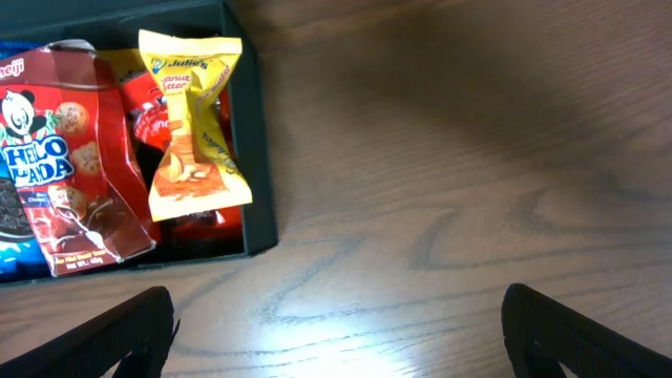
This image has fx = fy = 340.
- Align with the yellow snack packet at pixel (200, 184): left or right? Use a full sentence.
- Aligning the TCP with the yellow snack packet at pixel (200, 184) requires a shift to the left.
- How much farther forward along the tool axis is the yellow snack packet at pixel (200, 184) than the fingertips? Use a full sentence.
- Ignoring sideways offset, the yellow snack packet at pixel (200, 184) is ahead of the fingertips along the gripper's axis by 4.7 inches.
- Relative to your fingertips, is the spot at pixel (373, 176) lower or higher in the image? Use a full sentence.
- The spot at pixel (373, 176) is higher in the image.
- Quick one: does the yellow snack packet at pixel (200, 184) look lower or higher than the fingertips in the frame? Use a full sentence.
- In the frame, the yellow snack packet at pixel (200, 184) appears higher than the fingertips.
